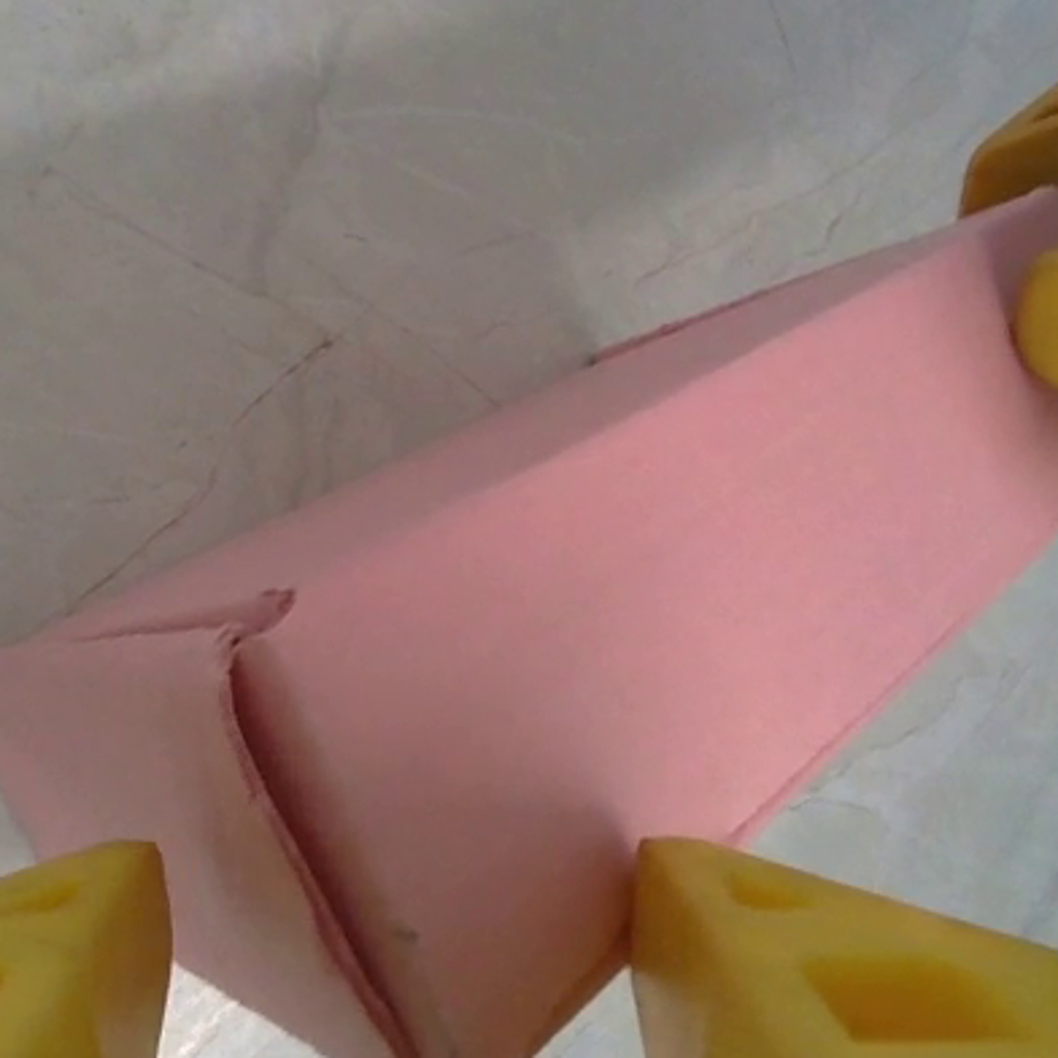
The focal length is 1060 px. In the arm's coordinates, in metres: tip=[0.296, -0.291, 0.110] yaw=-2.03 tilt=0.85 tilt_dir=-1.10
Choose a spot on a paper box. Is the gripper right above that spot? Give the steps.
Paper box: at (398, 724)
Spot straight below the gripper: (395, 901)
Error right in the image: about -0.008 m
Error up in the image: about 0.015 m
Image right, in the arm's axes = (cos(yaw), sin(yaw)) = (cos(-2.03), sin(-2.03)) = (-0.443, -0.896)
Image up, in the arm's axes = (-sin(yaw), cos(yaw)) = (0.896, -0.443)
Move = error right * image right + error up * image up = -0.008 * (-0.443, -0.896) + 0.015 * (0.896, -0.443) = (0.017, 0.001) m
Target = tip + move = (0.296, -0.291) + (0.017, 0.001) = (0.313, -0.290) m
Distance to move = sqrt(0.017^2 + 0.001^2) = 0.017 m
Lined up (within 0.02 m)? 0.017 < 0.02, so yes
